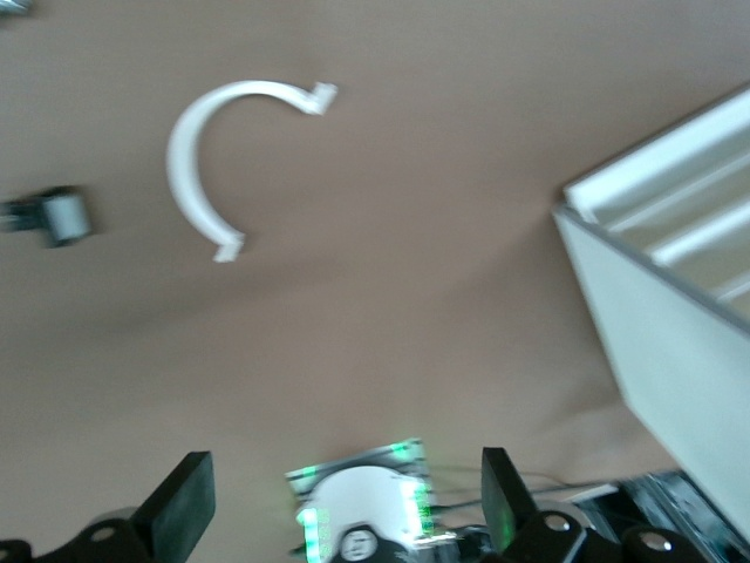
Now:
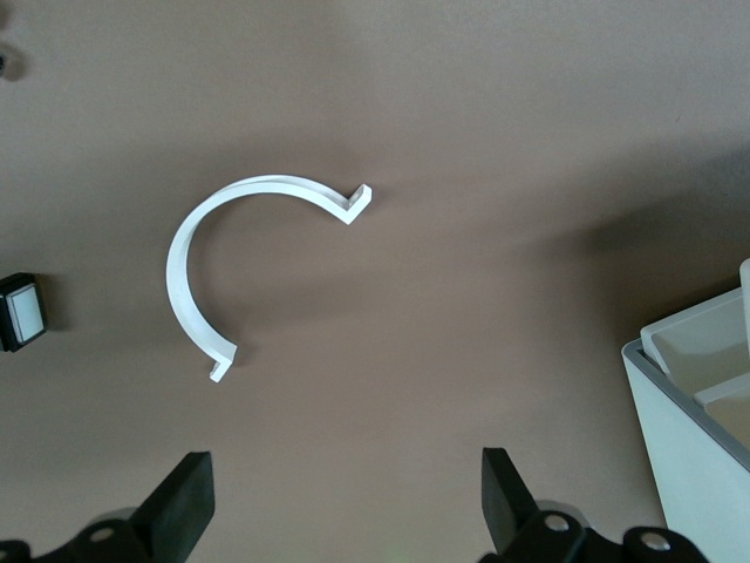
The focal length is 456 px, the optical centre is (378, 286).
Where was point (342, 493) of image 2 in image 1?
[341, 358]
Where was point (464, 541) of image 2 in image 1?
[448, 396]
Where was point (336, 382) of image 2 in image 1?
[324, 259]
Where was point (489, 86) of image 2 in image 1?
out of view
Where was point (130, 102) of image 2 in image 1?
[130, 29]
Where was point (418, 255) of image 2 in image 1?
[376, 140]
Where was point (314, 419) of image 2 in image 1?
[310, 293]
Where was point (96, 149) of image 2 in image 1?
[108, 72]
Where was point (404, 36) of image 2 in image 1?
out of view
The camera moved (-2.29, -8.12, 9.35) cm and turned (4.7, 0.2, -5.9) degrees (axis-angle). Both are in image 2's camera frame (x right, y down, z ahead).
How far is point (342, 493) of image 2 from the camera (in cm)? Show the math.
Match in image 1: (341, 358)
Lens distortion: small
Without the rotation = (341, 358) rotated by (-4.7, -0.2, 5.9) degrees = (330, 393)
Parallax in y = 393 - 493 = -100 px
Pixels from centre = 393 - 286 = 107 px
Depth = (focal length · move down - pixels from centre · move ahead) / parallax = (456 · (-8.12) - 107 · 9.35) / (-100) = (-3702.72 - 1000.45) / (-100) = -4703.17 / (-100) = 47.0 cm
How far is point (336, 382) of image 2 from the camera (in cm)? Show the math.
Match in image 1: (324, 259)
Lens distortion: small
Without the rotation = (324, 259) rotated by (-4.7, -0.2, 5.9) degrees = (324, 291)
Parallax in y = 291 - 382 = -91 px
Pixels from centre = 291 - 286 = 5 px
Depth = (focal length · move down - pixels from centre · move ahead) / parallax = (456 · (-8.12) - 5 · 9.35) / (-91) = (-3702.72 - 46.75) / (-91) = -3749.47 / (-91) = 41.2 cm
